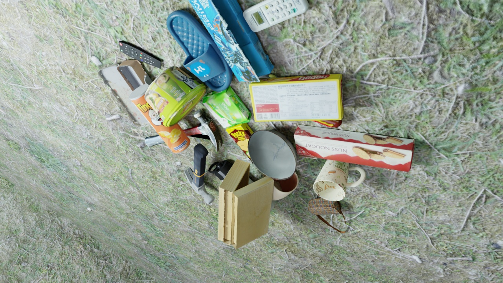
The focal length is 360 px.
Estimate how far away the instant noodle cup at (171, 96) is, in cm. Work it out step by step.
Edge pixels: (162, 124), (204, 84)
True size across the view ≈ 14.7 cm
Size in pixels = √((204 − 162)² + (124 − 84)²) = 58 px
Distance from the camera = focal length × true size / size in pixels = 360 × 14.7 / 58 = 91.2 cm
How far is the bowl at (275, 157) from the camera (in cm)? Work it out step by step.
Edge pixels: (274, 130), (274, 179)
True size across the view ≈ 13.1 cm
Size in pixels = 179 − 130 = 49 px
Distance from the camera = focal length × true size / size in pixels = 360 × 13.1 / 49 = 96.2 cm
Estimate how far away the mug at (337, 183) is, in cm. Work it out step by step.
Edge pixels: (348, 163), (329, 200)
True size across the view ≈ 10.7 cm
Size in pixels = √((348 − 329)² + (200 − 163)²) = 42 px
Distance from the camera = focal length × true size / size in pixels = 360 × 10.7 / 42 = 91.7 cm
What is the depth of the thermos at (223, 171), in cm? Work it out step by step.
Edge pixels: (212, 163), (274, 205)
True size across the view ≈ 24.3 cm
Size in pixels = √((274 − 212)² + (205 − 163)²) = 75 px
Distance from the camera = focal length × true size / size in pixels = 360 × 24.3 / 75 = 116.6 cm
